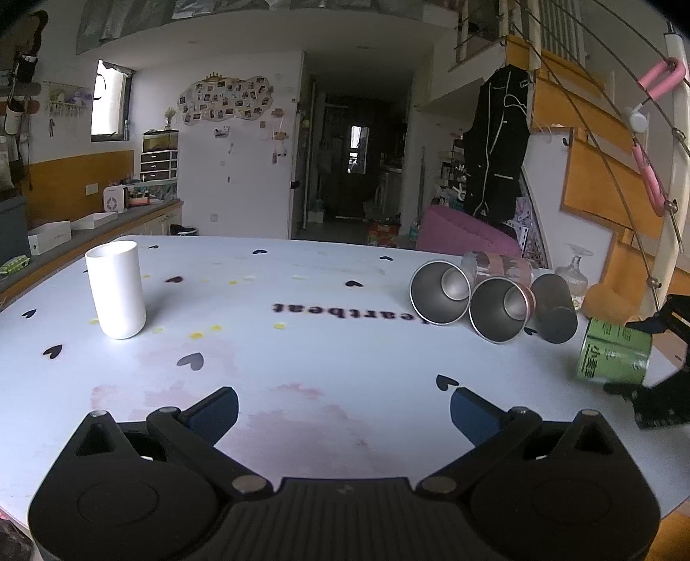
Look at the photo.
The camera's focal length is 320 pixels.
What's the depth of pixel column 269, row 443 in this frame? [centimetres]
21 centimetres.
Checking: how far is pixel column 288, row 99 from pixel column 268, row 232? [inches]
It comes to 48 inches.
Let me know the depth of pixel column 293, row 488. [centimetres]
About 5 centimetres.
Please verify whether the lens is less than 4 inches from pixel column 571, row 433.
Yes
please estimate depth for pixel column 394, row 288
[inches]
Roughly 19 inches from the viewpoint.
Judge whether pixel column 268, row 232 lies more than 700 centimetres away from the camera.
No
